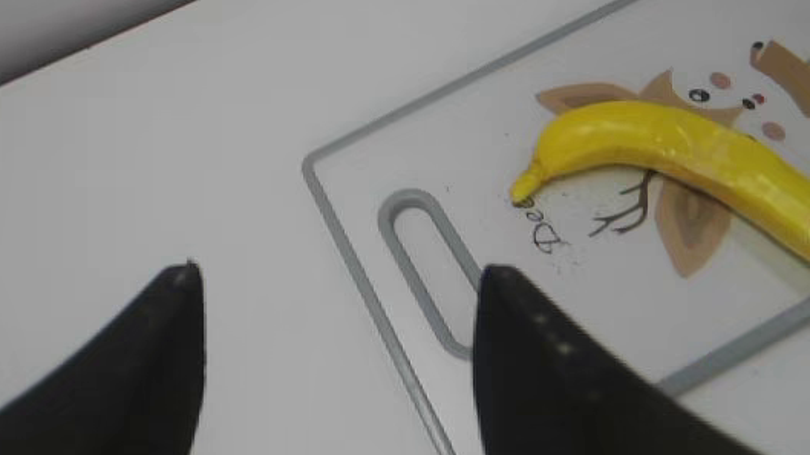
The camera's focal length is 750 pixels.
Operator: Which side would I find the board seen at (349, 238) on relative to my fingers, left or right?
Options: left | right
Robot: right
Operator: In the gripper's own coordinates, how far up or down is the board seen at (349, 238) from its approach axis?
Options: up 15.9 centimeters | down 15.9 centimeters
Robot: down 15.9 centimeters
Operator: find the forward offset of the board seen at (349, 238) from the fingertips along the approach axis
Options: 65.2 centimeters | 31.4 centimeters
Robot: 31.4 centimeters
